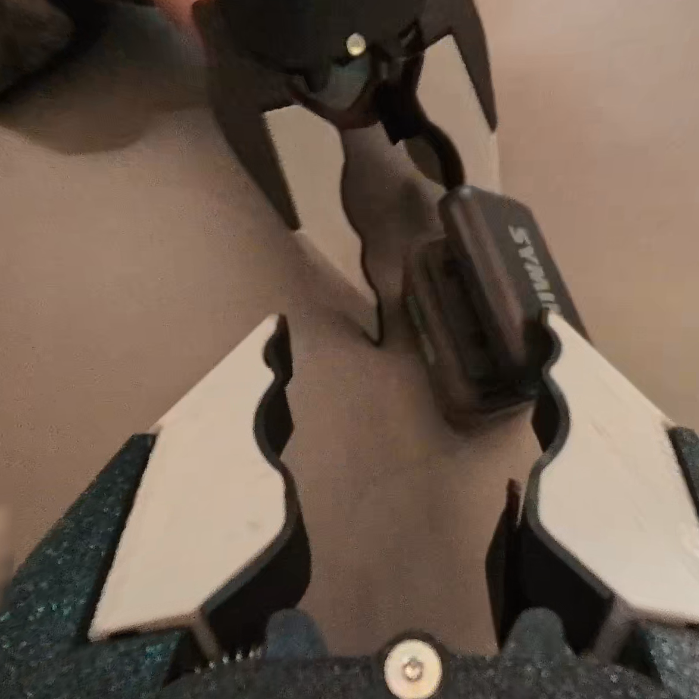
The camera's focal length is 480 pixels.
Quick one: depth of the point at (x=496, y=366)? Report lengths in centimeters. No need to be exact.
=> Its depth is about 17 cm.
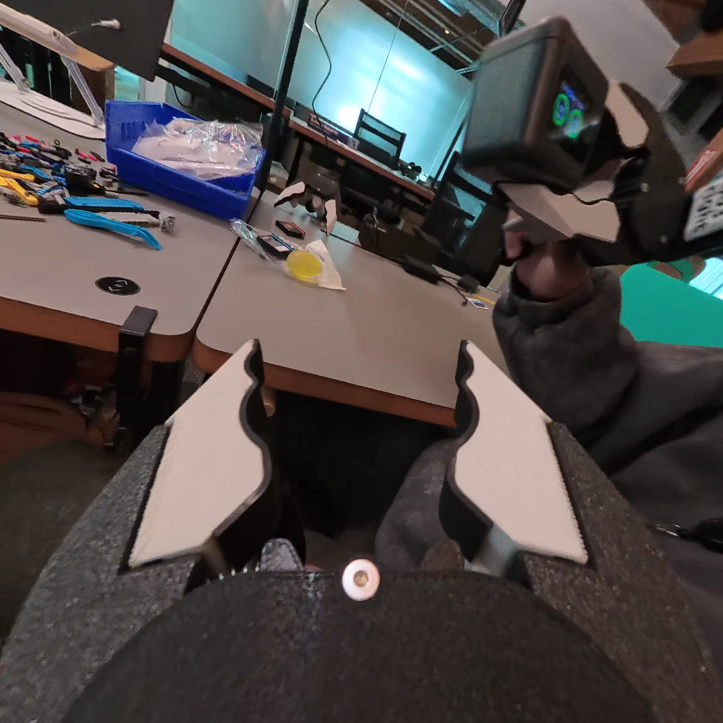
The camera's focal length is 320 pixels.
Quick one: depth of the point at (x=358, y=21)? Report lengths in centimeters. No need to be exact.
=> Its depth is about 325 cm.
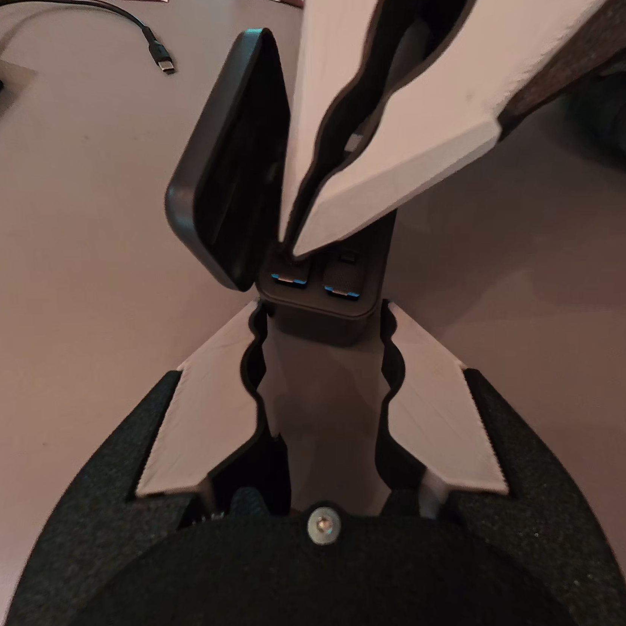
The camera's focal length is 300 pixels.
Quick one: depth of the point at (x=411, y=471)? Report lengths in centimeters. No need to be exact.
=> Its depth is about 7 cm.
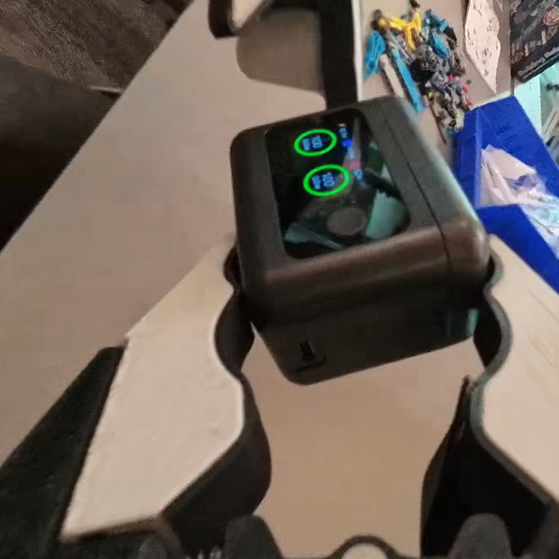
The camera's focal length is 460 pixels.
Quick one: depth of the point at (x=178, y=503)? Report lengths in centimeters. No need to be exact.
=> Its depth is about 7 cm.
